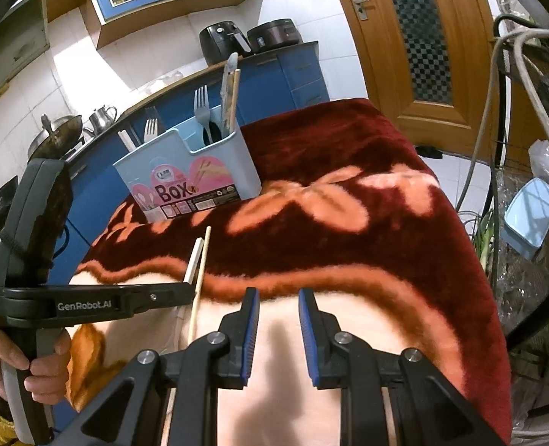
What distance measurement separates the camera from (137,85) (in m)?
0.98

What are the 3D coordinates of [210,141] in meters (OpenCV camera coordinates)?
(-0.082, -0.105, 0.281)

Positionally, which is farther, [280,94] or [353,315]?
[280,94]

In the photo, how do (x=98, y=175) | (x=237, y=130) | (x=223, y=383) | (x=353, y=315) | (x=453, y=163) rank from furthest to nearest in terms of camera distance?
(x=453, y=163), (x=98, y=175), (x=237, y=130), (x=353, y=315), (x=223, y=383)

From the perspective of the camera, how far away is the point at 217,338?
76 millimetres

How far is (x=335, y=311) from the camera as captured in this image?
0.13 m

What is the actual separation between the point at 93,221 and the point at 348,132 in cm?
82.9

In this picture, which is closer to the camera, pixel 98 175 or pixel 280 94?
pixel 98 175

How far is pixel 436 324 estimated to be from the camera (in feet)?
0.33

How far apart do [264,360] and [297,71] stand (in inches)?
56.30

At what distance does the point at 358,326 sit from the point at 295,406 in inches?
2.32

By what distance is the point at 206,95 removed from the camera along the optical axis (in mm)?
260

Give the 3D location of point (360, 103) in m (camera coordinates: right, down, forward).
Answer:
(0.163, -0.230, 0.380)

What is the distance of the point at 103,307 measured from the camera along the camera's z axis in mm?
92

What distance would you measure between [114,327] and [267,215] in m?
0.20

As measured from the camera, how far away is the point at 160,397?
0.181 feet

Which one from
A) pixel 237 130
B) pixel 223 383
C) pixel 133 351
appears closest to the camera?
pixel 223 383

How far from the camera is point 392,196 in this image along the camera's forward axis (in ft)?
0.61

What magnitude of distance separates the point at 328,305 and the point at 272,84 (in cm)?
121.2

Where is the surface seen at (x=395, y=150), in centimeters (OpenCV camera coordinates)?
(14.5, -8.9, 24.6)

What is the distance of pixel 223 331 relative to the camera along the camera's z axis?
3.33 inches

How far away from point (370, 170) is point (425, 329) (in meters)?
0.19

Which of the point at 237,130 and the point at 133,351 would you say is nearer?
the point at 133,351
